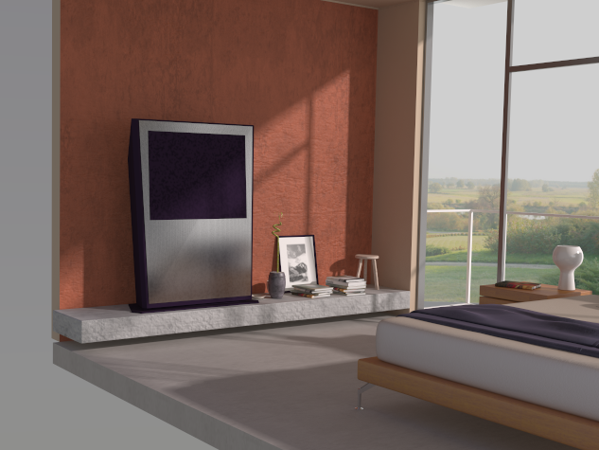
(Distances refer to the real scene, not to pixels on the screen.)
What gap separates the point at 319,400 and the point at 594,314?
1.84 meters

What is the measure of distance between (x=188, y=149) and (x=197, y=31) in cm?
118

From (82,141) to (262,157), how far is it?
1.85m

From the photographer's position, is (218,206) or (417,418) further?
(218,206)

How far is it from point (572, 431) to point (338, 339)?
345cm

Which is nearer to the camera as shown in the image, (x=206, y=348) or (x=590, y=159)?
(x=206, y=348)

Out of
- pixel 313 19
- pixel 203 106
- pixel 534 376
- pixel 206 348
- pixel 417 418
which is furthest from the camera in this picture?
pixel 313 19

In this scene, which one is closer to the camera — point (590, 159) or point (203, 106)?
point (203, 106)

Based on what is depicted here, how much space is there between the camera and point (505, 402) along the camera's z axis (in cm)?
430

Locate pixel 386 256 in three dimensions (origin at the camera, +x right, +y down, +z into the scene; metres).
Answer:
(0.90, 0.33, 8.80)

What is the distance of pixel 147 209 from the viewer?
6.80 metres

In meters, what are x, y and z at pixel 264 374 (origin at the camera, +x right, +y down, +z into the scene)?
(-0.25, 1.06, 5.96)

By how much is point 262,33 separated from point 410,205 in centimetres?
225

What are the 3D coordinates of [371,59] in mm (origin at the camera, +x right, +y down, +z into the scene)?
(742, -1721, 8811)

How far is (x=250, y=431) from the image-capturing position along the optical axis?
463 centimetres

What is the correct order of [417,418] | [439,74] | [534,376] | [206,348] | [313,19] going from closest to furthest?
[534,376] < [417,418] < [206,348] < [313,19] < [439,74]

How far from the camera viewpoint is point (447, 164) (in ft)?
83.0

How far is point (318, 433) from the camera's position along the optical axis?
465 cm

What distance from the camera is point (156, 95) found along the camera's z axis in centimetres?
728

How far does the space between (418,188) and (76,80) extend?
358 cm

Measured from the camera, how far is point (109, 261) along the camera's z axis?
7.09 m

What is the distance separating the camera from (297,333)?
7.52 meters

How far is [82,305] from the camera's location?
696 centimetres
